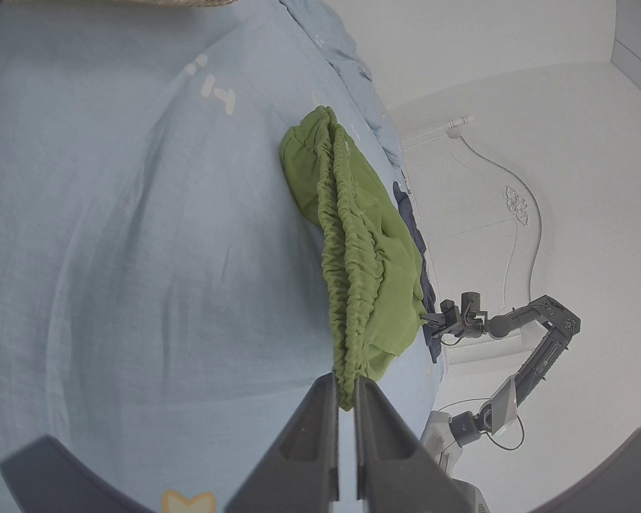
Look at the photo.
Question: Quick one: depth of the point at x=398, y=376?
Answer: It's roughly 29.8 cm from the lens.

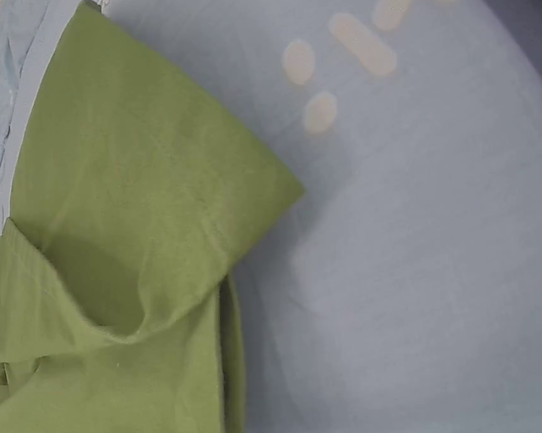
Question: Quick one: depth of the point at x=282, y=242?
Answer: It's roughly 9.0 cm from the lens.

